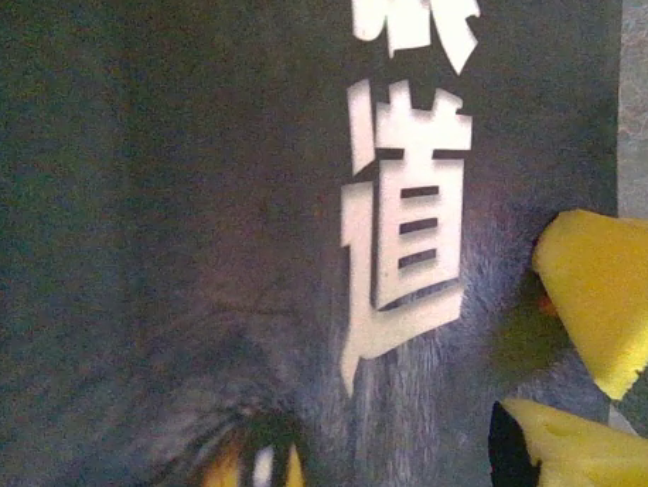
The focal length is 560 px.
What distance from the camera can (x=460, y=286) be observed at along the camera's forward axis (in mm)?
117

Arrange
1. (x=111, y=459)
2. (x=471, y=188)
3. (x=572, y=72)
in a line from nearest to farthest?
(x=111, y=459) < (x=471, y=188) < (x=572, y=72)

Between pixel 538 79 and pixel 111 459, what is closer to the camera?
pixel 111 459

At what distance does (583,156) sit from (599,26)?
3.4 cm

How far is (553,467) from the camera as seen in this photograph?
68 millimetres

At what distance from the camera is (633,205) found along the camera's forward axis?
15.6 centimetres

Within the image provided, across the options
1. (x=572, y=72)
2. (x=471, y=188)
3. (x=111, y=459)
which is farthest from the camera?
(x=572, y=72)

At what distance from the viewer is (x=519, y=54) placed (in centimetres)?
12.5

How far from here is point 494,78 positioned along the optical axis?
12.1 centimetres

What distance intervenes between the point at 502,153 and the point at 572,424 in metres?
0.064

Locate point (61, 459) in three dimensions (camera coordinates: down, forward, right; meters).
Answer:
(0.028, 0.074, -0.034)

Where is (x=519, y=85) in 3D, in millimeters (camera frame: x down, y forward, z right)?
(-36, 126, 45)

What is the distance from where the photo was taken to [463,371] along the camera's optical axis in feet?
0.405

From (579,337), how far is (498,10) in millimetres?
72

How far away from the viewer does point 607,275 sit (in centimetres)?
11.0

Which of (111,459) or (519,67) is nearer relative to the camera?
(111,459)

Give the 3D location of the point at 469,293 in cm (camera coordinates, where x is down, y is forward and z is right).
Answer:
(1.1, 11.9, 3.1)

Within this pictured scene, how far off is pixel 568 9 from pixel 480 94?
3.9 centimetres

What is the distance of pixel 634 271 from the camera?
0.342 feet

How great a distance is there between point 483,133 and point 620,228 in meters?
0.034

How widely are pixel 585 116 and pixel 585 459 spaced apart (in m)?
0.101

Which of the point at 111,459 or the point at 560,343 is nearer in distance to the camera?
the point at 111,459

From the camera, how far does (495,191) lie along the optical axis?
4.76 inches
